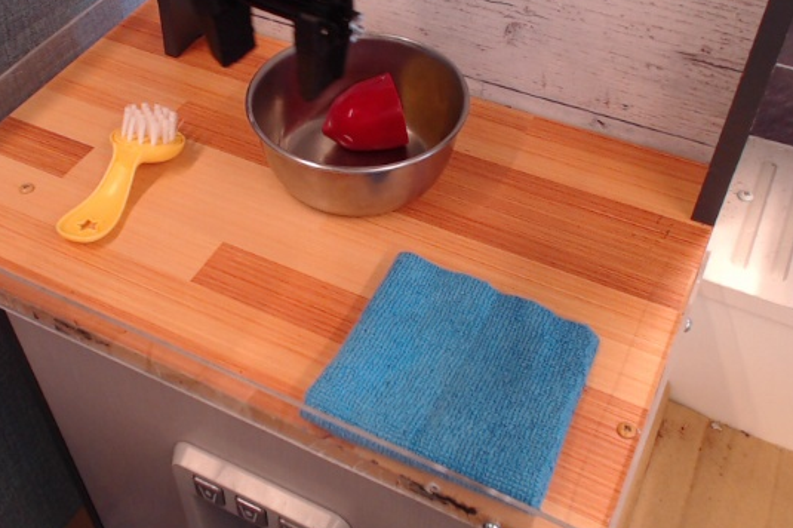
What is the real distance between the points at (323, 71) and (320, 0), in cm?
4.3
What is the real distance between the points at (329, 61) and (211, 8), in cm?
6.3
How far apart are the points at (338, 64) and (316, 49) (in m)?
0.034
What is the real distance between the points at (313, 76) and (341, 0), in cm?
4.1
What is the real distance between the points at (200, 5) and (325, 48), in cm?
7.2
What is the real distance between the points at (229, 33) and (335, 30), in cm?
7.3
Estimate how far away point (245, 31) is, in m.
0.466
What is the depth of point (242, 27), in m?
0.462
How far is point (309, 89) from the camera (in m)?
0.431
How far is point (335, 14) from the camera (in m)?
0.405
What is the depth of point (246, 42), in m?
0.470
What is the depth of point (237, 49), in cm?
46.6
